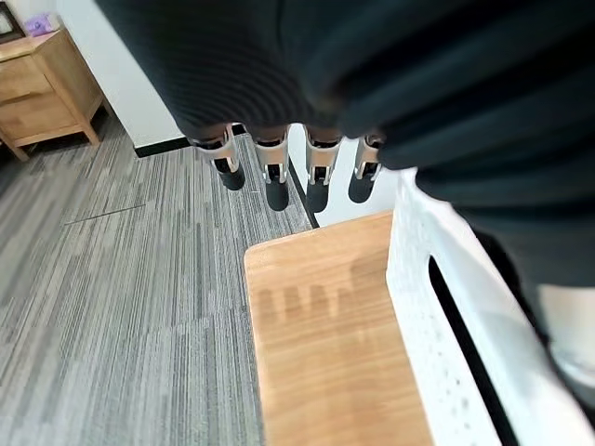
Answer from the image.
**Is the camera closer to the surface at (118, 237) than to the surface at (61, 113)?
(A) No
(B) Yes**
B

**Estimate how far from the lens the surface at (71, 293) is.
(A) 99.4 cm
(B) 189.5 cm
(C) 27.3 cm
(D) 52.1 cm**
A

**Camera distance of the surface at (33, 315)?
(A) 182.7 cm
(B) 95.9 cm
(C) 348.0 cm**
B

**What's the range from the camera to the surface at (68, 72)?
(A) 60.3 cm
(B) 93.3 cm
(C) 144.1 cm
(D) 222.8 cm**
C

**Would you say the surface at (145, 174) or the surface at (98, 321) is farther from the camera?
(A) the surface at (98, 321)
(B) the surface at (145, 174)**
B

